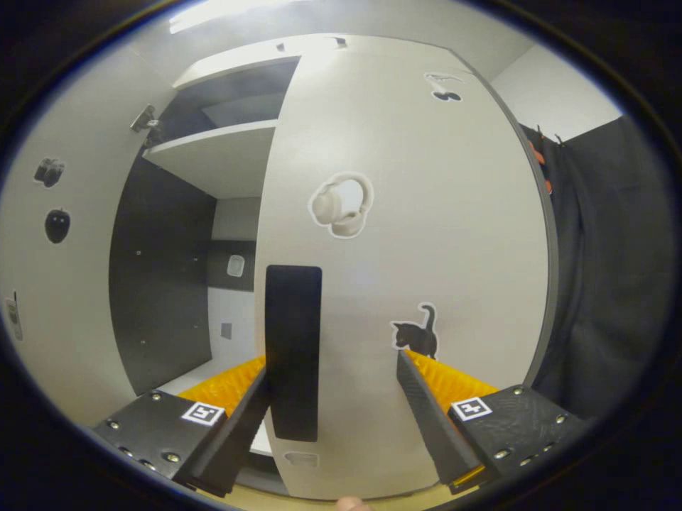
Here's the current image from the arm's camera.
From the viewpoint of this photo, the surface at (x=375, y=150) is 0.168 m away.
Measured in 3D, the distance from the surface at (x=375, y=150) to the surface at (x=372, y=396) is 0.223 m.
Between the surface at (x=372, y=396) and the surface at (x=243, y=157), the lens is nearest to the surface at (x=372, y=396).
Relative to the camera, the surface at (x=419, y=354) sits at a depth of 0.137 m.
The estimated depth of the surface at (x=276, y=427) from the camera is 0.110 m.
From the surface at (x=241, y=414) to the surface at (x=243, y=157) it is 0.358 m.
